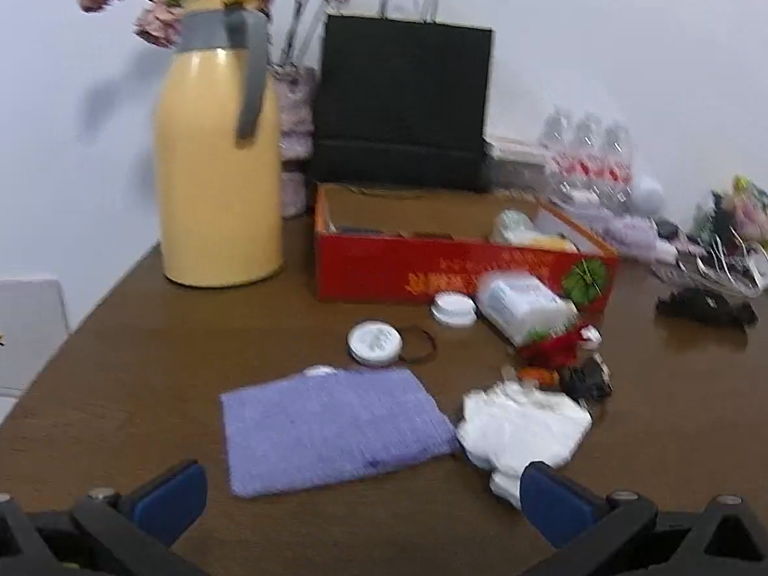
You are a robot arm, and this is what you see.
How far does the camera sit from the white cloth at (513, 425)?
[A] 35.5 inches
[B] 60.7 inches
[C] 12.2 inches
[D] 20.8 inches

C

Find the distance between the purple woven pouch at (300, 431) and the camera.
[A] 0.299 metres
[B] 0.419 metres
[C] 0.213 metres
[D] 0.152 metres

A

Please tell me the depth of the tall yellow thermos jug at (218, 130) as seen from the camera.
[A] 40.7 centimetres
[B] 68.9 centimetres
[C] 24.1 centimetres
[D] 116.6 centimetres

A

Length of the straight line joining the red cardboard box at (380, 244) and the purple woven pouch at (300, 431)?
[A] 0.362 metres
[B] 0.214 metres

B

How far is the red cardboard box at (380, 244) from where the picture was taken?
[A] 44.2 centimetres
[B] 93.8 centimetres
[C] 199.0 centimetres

A

